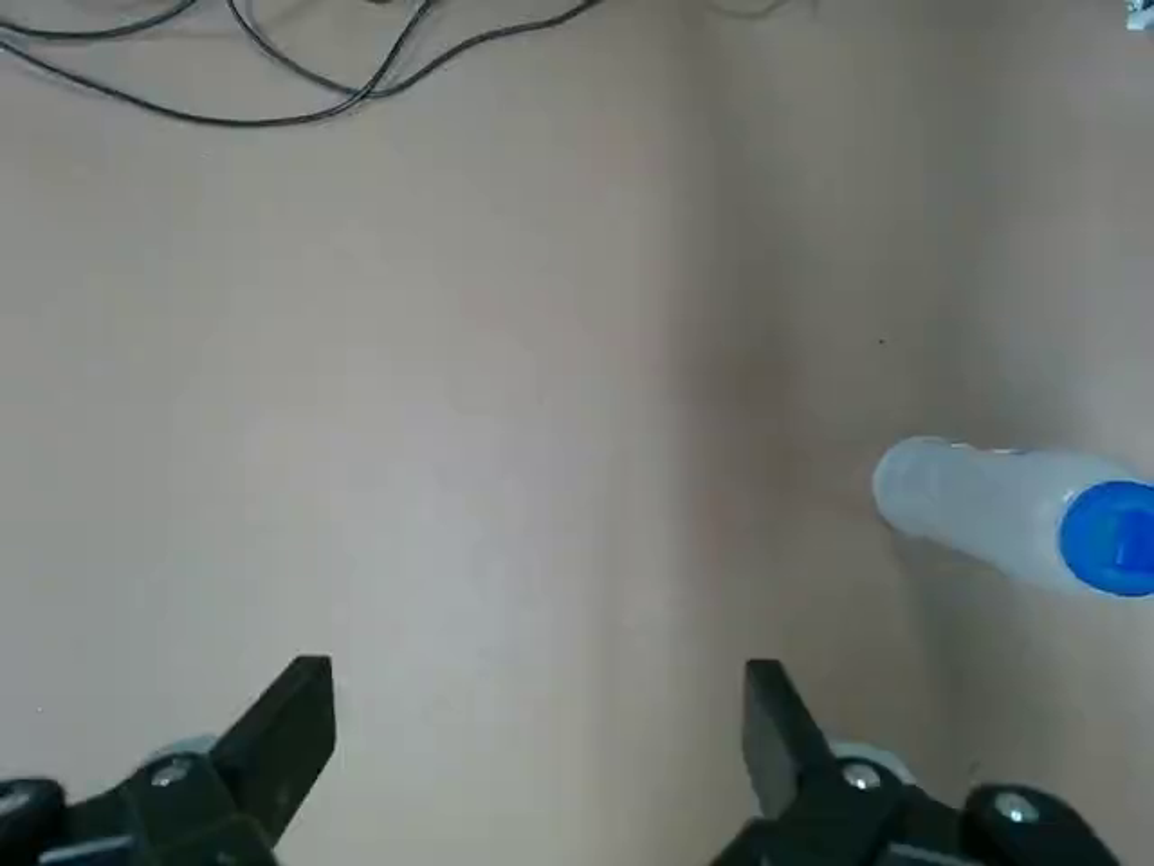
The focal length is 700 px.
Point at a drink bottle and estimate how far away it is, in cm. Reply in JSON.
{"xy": [1010, 513], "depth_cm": 43.0}
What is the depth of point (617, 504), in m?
0.618
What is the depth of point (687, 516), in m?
0.618
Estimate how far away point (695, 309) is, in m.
0.608
